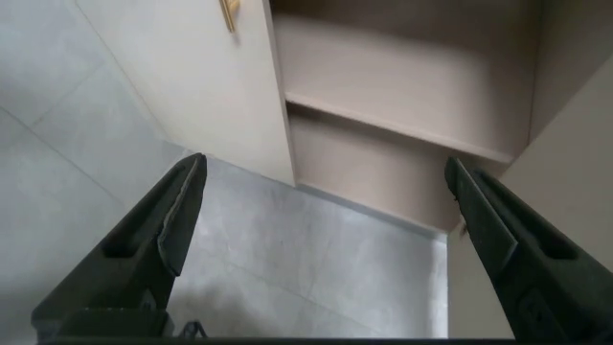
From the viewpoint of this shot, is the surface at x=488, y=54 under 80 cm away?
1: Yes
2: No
1: Yes
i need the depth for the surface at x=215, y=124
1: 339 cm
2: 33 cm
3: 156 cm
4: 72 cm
4: 72 cm
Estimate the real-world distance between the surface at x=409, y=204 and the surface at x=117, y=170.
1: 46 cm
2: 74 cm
2: 74 cm
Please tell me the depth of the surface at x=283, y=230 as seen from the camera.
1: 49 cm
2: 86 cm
2: 86 cm
